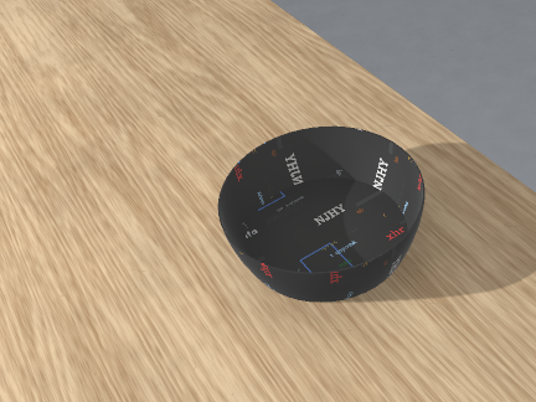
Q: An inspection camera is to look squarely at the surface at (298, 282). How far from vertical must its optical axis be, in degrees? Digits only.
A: 80
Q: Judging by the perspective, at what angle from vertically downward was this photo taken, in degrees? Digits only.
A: 46
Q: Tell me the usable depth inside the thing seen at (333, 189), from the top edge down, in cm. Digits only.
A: 4.5
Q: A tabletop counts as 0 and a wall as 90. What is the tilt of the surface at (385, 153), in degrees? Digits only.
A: 80
